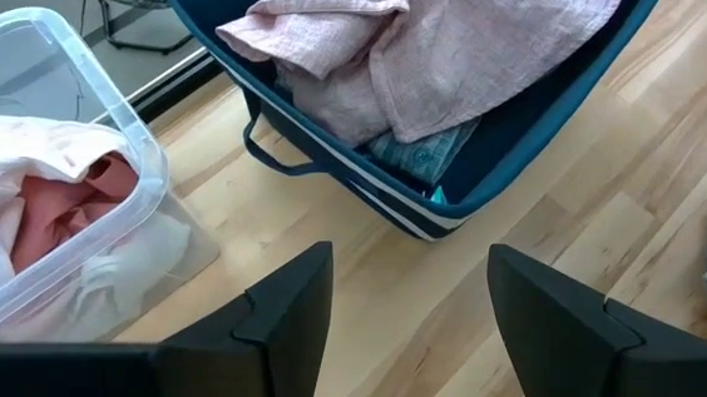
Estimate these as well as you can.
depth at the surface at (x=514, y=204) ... 0.35 meters.
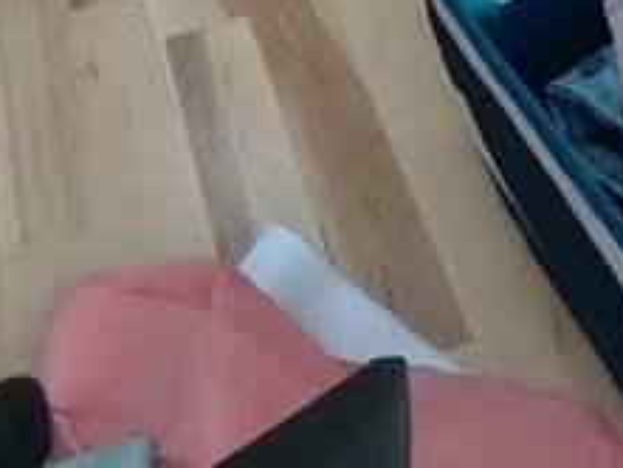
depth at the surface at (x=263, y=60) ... 0.49 meters.
